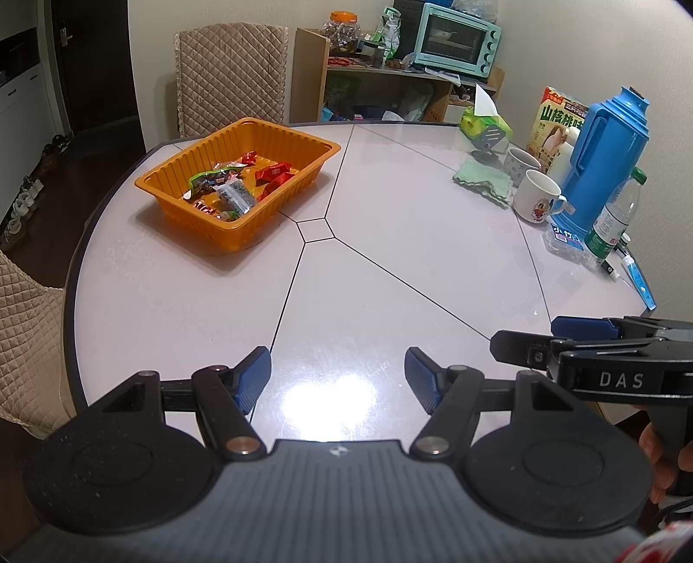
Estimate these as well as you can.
depth to point (181, 55) ... 0.877 metres
measured distance point (181, 55) to point (289, 406) ... 1.216 metres
depth margin point (254, 246) over point (289, 406) ... 0.135 metres
point-to-point distance point (254, 246)–point (239, 188) ... 0.099 metres
point (249, 258) / point (599, 182) distance ... 0.665 metres
point (249, 258) depth estimate ... 0.421 metres
